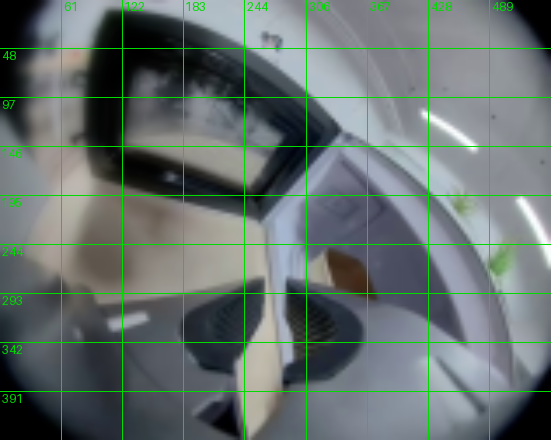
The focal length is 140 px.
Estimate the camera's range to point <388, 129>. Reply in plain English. Relative to the camera, point <388, 129> sits at a depth of 9.3 ft.
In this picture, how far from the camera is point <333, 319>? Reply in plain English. From where the picture was taken, point <333, 319> is about 0.2 ft away.
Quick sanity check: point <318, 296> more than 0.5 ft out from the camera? No.
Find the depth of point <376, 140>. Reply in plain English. The distance between the lens and point <376, 140> is 10.2 ft.
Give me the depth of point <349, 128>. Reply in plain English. Point <349, 128> appears at a camera distance of 9.3 ft.
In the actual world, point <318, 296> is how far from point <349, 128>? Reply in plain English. In the real scene, point <318, 296> and point <349, 128> are separated by 13.5 ft, point to point.
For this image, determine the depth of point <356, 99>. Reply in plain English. From the viewpoint of this photo, point <356, 99> is 7.4 ft away.
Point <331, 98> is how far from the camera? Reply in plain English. From the viewpoint of this photo, point <331, 98> is 7.4 ft away.
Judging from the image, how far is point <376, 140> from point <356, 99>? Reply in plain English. The vector from point <376, 140> to point <356, 99> has a length of 4.6 ft.
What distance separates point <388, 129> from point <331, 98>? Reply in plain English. The Euclidean distance from point <388, 129> to point <331, 98> measures 7.0 ft.
